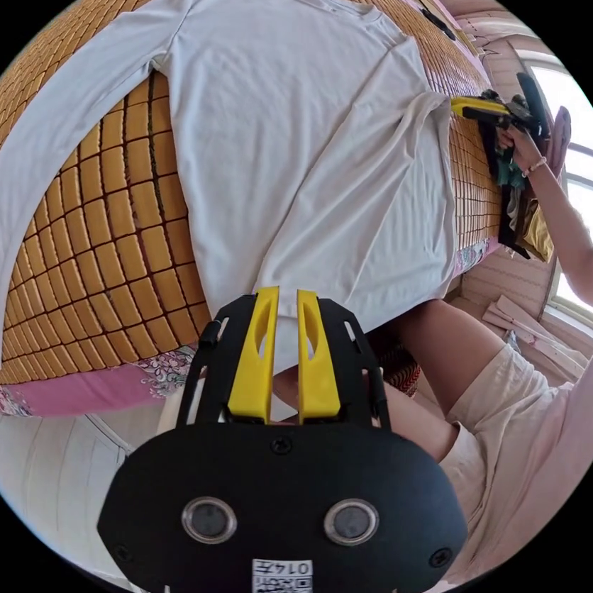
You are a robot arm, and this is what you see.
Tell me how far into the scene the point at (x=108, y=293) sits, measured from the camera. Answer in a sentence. It's roughly 15.3 centimeters from the lens.
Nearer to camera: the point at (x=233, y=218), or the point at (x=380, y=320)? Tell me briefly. The point at (x=233, y=218), by the look of it.
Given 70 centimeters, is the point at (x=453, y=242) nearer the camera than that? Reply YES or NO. YES.
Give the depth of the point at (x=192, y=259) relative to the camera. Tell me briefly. Estimated at 18.8 centimeters.
